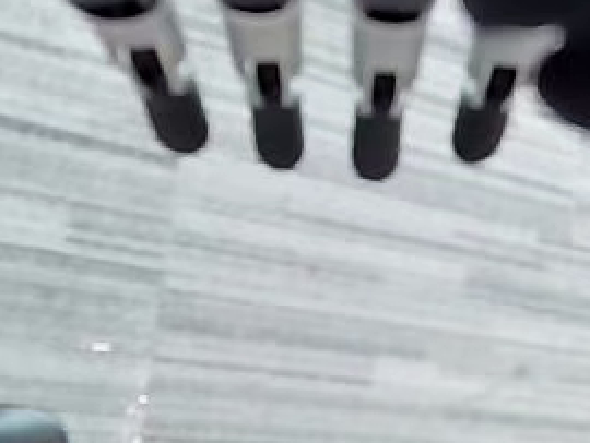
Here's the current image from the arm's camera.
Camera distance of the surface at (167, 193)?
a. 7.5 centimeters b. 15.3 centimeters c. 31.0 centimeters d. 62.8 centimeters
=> d
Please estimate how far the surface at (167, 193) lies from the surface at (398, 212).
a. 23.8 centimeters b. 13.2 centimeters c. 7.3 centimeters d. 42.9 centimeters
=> a
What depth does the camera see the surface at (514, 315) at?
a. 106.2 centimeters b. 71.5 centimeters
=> b
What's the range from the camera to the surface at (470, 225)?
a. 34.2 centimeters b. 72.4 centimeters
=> b
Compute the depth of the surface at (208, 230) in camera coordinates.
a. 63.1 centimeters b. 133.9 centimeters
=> a
